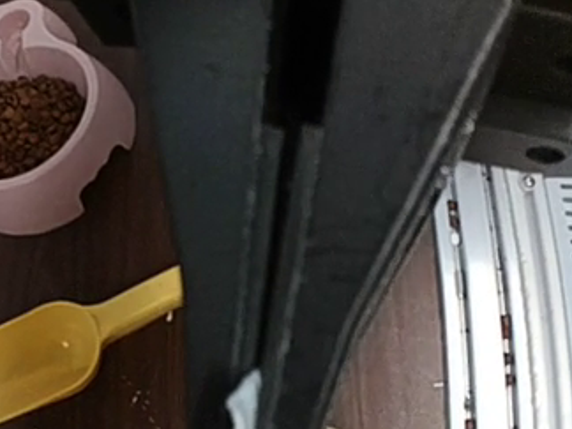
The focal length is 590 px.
> Of the two, point [182, 66] and point [465, 339], which one is farther back? Answer in a sentence.
The more distant is point [465, 339].
> what is the distance from camera to point [120, 165] minus the distance to point [281, 302]
I need it in cm. Tell me briefly.
Around 37.3 cm deeper.
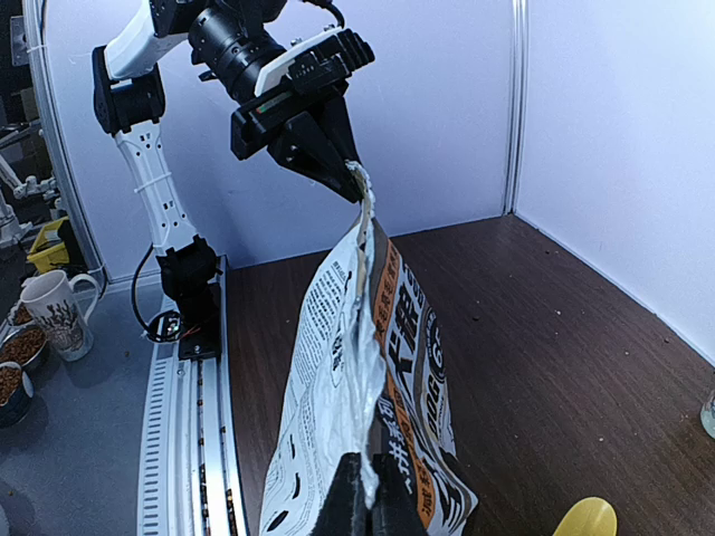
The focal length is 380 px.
> Of the two, point [560, 124] and point [80, 434], which one is farther back? Answer in a sentence.
The more distant is point [560, 124].
> what is the distance from camera to point [475, 265] minus the distance to point [156, 158]
I need it in cm. Tell me briefly.
Around 25.5 cm deeper.
